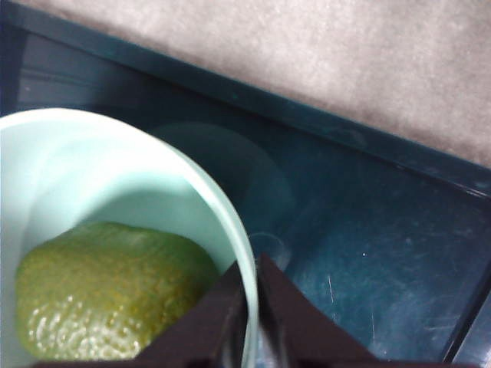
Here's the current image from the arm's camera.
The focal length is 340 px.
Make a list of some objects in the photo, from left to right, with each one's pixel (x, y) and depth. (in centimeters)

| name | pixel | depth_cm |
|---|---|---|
| light blue bowl | [62, 169] | 12.8 |
| green avocado | [95, 290] | 11.0 |

